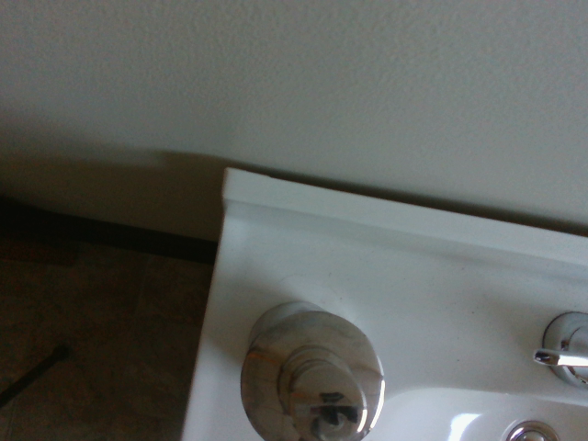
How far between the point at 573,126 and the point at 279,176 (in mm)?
176

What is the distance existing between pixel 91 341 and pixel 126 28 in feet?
3.597

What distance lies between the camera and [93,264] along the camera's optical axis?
46.71 inches

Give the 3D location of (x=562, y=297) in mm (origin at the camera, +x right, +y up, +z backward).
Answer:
(183, -56, -385)

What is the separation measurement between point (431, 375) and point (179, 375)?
2.948ft

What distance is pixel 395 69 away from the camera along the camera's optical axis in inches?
7.38

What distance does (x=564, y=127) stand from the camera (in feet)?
0.693

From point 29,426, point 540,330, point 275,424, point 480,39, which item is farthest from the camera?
point 29,426

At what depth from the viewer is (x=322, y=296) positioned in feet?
1.232

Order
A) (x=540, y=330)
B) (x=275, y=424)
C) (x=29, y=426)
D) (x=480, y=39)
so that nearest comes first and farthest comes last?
(x=480, y=39)
(x=275, y=424)
(x=540, y=330)
(x=29, y=426)

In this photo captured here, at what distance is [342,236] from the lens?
1.211 feet

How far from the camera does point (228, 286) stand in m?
0.374

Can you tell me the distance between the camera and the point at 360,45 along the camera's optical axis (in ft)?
0.579

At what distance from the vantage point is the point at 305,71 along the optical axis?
0.654 ft

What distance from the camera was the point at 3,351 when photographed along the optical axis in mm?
1160

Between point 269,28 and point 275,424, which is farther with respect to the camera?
point 275,424

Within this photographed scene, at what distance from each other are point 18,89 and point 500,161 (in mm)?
234

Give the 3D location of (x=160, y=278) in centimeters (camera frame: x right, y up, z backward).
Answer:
(-28.8, -13.6, -119.2)

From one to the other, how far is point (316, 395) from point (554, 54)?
0.128m

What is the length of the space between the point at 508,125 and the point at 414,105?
3.8 centimetres

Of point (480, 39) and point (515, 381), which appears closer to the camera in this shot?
point (480, 39)

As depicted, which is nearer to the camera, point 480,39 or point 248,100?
point 480,39

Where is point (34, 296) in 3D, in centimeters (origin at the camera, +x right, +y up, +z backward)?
(-54.4, -16.9, -117.4)
